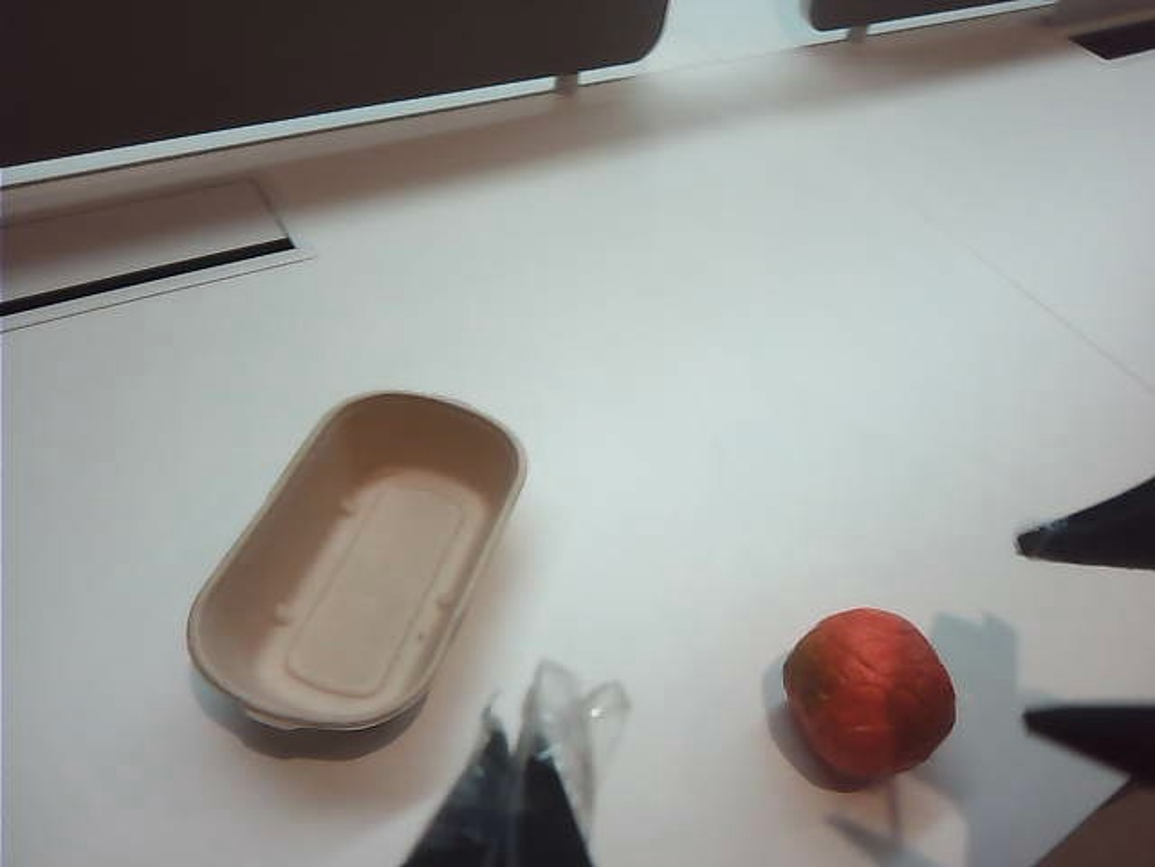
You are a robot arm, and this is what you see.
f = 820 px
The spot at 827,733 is 4.2cm above the table.
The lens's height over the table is 39.3cm.
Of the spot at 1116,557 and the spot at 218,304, the spot at 218,304 is lower.
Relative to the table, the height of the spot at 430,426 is 3.4cm.
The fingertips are 29.6cm off the table.
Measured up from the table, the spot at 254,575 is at 3.3cm.
